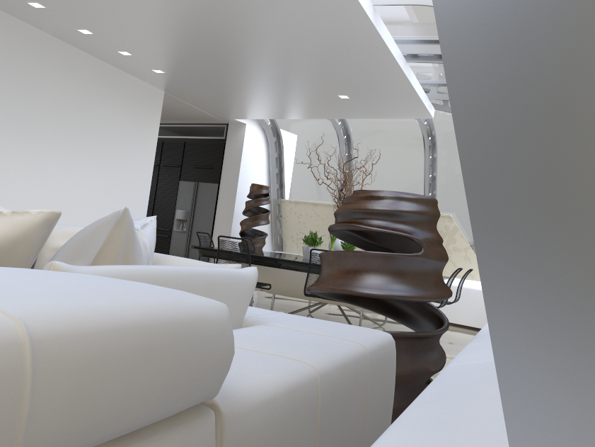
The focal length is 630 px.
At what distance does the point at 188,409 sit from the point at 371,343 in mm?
1086

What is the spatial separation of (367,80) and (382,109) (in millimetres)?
1395

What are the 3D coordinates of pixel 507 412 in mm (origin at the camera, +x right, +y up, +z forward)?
(135, -121, 405)

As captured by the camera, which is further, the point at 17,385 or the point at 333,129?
the point at 333,129

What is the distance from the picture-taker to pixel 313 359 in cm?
151

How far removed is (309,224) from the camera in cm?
1165

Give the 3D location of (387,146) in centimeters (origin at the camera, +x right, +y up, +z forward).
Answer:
(150, 128, 1050)

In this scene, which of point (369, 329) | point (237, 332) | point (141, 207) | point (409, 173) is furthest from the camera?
point (409, 173)

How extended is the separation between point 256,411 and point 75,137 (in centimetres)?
720

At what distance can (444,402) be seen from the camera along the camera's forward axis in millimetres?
1304

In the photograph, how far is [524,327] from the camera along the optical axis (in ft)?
1.33

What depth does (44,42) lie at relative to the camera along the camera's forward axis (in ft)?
23.0

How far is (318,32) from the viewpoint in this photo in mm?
5799

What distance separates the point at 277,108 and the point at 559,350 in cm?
918

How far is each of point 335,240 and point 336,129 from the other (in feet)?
10.4

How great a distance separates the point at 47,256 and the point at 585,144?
186cm

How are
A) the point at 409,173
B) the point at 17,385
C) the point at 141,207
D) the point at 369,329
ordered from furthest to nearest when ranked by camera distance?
the point at 409,173 > the point at 141,207 > the point at 369,329 > the point at 17,385

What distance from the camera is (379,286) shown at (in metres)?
2.64

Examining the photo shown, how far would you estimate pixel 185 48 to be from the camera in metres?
6.91

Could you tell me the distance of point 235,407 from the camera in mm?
1060

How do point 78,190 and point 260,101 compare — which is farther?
point 260,101

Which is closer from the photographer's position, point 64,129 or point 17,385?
point 17,385

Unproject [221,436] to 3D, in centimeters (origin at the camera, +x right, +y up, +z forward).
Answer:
(-12, -34, 101)
